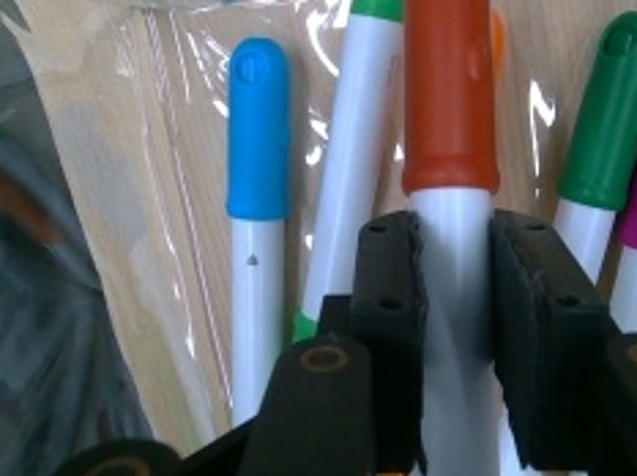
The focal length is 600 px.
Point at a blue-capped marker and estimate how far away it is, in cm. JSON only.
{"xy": [258, 67], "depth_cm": 15.2}
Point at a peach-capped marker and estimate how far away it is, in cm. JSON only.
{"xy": [452, 165], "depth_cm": 12.0}
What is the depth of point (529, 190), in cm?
16.2
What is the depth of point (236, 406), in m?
0.174
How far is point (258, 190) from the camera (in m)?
0.156
